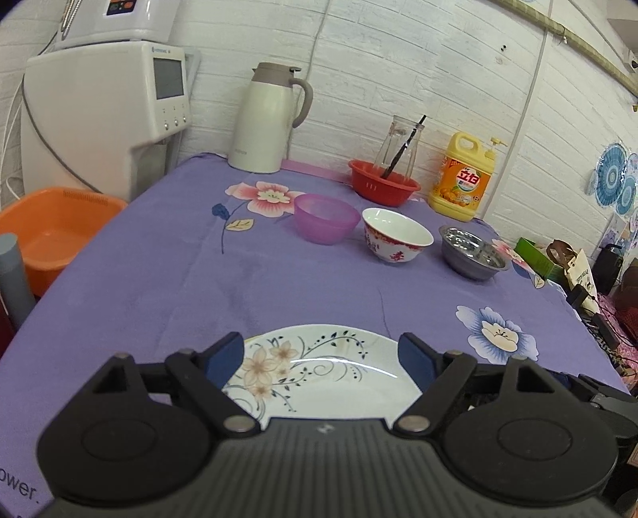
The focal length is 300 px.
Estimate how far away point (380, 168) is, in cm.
65.4
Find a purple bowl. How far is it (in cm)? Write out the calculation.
Pixel: (326, 225)
Edge pixels: (293, 213), (355, 227)
Size in pixels = √((355 − 293)² + (227 − 213)²) = 64 px
True size ≈ 8.7 cm
Depth = focal length × true size / size in pixels = 300 × 8.7 / 64 = 40.8 cm
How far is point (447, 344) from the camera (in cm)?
30.9
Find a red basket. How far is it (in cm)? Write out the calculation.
Pixel: (390, 193)
Edge pixels: (352, 174), (409, 196)
Size in pixels = √((409 − 352)² + (196 − 174)²) = 61 px
True size ≈ 14.3 cm
Depth = focal length × true size / size in pixels = 300 × 14.3 / 61 = 70.3 cm
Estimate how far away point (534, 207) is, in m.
0.91
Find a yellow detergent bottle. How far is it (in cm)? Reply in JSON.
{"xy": [468, 168], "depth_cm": 70.0}
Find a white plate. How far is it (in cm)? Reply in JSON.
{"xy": [319, 371], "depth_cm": 21.6}
